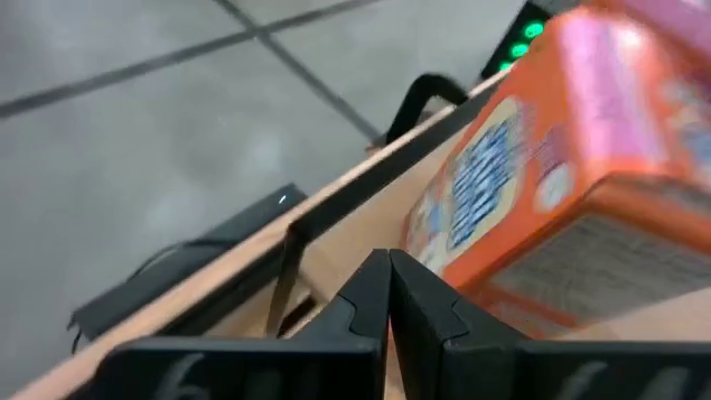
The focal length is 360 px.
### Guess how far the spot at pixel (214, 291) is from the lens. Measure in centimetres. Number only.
28.7

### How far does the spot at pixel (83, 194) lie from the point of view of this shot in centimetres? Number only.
119.0

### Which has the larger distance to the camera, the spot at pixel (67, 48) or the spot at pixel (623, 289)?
spot at pixel (67, 48)

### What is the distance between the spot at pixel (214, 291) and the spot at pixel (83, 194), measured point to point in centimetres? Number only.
120.0

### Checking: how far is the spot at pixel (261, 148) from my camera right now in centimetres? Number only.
145.8

